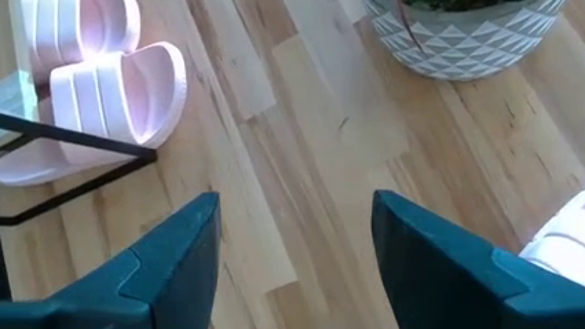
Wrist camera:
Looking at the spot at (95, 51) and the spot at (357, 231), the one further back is the spot at (95, 51).
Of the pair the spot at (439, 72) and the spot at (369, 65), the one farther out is the spot at (369, 65).
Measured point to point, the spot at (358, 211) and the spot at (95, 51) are 30.2 centimeters apart.
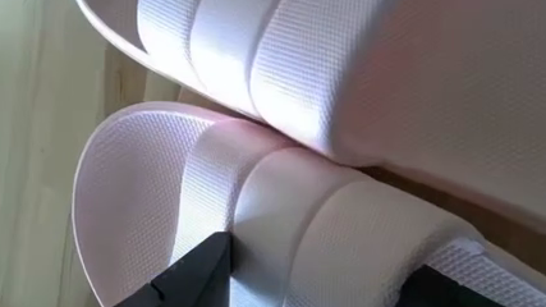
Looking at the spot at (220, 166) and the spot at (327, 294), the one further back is the spot at (220, 166).
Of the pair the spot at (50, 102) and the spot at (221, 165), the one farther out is the spot at (50, 102).
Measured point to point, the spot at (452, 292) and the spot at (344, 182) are 3.7 centimeters apart.
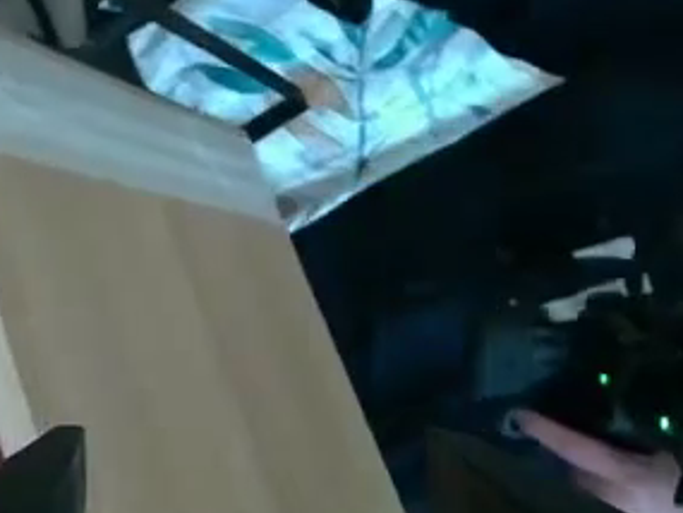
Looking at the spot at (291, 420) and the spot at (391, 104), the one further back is the spot at (391, 104).
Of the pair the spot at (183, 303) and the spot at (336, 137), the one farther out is the spot at (336, 137).
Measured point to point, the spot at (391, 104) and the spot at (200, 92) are 57.0 centimeters apart.
